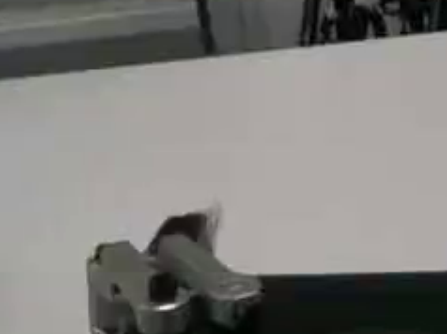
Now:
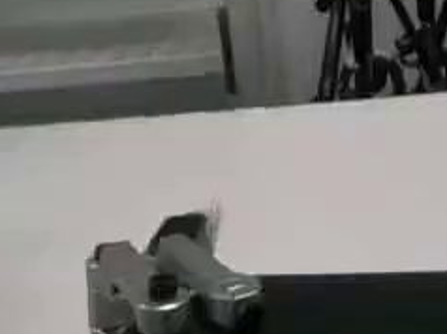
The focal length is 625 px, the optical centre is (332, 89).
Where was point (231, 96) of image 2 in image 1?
[208, 49]
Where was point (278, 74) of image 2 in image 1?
[256, 26]
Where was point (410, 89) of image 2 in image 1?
[394, 36]
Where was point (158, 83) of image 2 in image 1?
[136, 40]
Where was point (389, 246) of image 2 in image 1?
[365, 191]
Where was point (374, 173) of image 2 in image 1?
[351, 118]
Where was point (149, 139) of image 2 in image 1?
[118, 92]
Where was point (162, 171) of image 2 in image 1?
[131, 123]
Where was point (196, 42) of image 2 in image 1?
out of view
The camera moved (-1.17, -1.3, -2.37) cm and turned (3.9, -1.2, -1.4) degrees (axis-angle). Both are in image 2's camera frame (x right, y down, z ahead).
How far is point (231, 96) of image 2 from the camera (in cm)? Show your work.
Same point in image 1: (208, 49)
Lens distortion: small
Without the rotation = (208, 49) rotated by (-3.9, 1.2, 1.4) degrees = (222, 89)
Disparity in x = 222 - 231 = -9 px, too small to triangulate
Depth ≈ 110.9 cm
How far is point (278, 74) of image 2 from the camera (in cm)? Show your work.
Same point in image 1: (256, 26)
Lens distortion: small
Without the rotation = (256, 26) rotated by (-3.9, 1.2, 1.4) degrees = (271, 67)
Disparity in x = 271 - 278 = -7 px, too small to triangulate
Depth ≈ 170.3 cm
